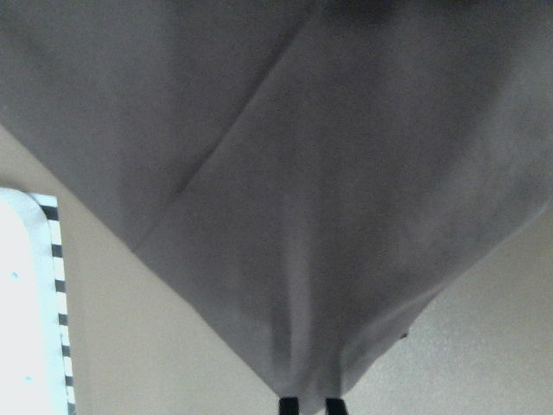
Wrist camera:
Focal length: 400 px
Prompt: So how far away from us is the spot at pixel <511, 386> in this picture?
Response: 0.169 m

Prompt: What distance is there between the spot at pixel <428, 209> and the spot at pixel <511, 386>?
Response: 0.088 m

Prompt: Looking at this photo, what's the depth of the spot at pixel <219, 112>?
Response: 0.161 m

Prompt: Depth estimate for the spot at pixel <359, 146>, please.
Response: 0.155 m

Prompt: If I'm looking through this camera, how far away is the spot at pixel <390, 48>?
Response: 0.146 m

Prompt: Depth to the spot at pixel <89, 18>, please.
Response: 0.161 m

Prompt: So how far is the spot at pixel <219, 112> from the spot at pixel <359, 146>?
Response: 0.057 m

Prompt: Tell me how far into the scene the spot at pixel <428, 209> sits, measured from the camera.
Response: 0.152 m

